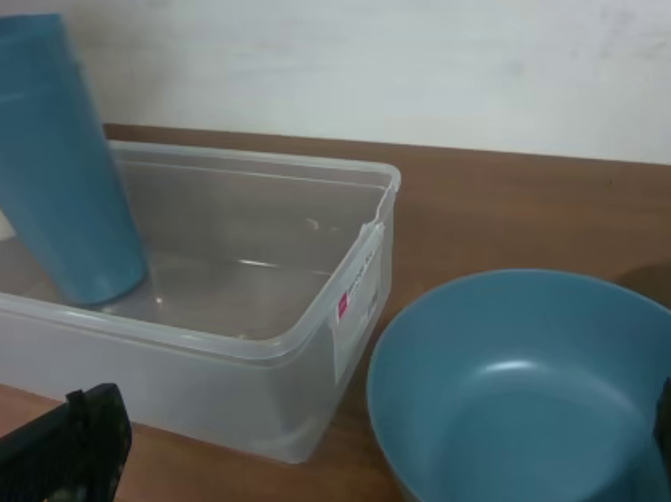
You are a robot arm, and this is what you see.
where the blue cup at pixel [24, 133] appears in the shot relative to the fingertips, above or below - Above.
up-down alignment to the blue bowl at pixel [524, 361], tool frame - 13.6 centimeters down.
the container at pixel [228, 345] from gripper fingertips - 14.7 centimeters.
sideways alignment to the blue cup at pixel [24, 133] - 22.2 centimeters left.
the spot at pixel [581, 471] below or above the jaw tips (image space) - Below.
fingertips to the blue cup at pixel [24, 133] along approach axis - 24.1 centimeters.
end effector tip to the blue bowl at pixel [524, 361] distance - 24.0 centimeters.
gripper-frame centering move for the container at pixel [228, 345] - 6.6 centimeters left and 7.2 centimeters down.
